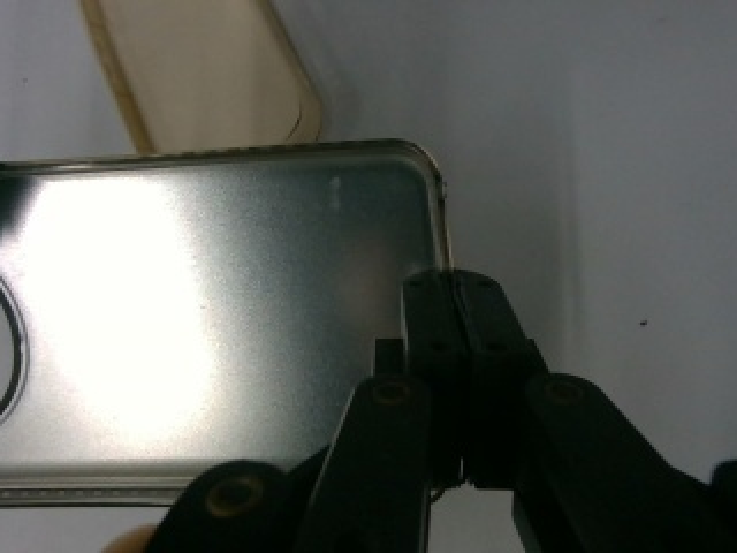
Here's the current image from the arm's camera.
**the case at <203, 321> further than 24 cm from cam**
No.

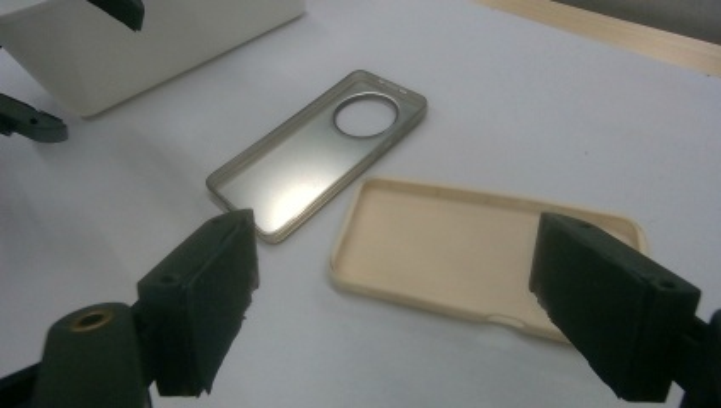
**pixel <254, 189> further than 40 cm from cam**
No.

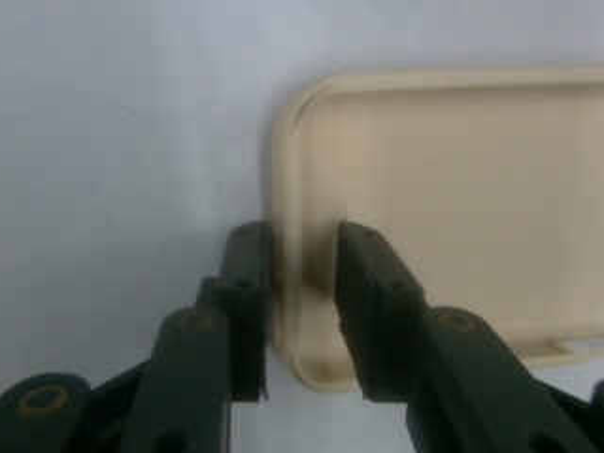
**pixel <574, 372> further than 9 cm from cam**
Yes.

